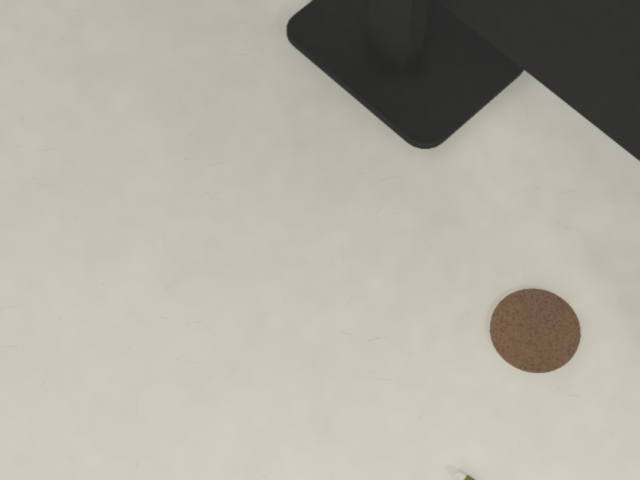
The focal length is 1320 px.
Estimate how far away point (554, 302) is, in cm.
126.8
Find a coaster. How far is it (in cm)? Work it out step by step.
Pixel: (535, 330)
Edge pixels: (490, 330), (580, 330)
Apparent span = 580 - 490 = 90 px
True span ≈ 8.6 cm
Depth = focal length * true span / apparent span = 1320 * 8.6 / 90 = 126.1 cm
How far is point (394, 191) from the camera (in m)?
1.33
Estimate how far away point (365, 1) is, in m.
1.43
